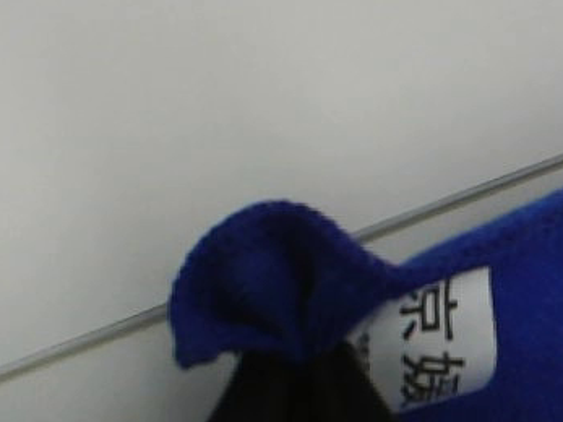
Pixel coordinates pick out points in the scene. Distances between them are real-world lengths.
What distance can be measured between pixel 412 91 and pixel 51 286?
11.4cm

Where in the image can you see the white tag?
[435, 341]

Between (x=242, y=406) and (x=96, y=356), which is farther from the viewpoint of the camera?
(x=96, y=356)

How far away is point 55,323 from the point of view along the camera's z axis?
0.201 m

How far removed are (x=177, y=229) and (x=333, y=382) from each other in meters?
0.116

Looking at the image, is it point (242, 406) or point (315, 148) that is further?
point (315, 148)

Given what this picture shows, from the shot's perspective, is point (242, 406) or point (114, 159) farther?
point (114, 159)

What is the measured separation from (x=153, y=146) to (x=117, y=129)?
1.2 centimetres

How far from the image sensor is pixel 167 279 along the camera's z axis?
20.6cm

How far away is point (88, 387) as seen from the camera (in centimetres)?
19.5

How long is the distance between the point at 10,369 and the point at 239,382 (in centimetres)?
11.2

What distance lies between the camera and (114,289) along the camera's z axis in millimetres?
204

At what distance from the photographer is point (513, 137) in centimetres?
22.6

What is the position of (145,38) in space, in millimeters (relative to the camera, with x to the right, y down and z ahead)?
(-41, -52, 239)

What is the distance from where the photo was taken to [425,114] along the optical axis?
0.229 m

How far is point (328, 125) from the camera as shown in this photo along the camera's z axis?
0.227 m

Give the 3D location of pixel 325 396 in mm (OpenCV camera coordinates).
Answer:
(5, 23, 99)

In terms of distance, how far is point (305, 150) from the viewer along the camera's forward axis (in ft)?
0.732
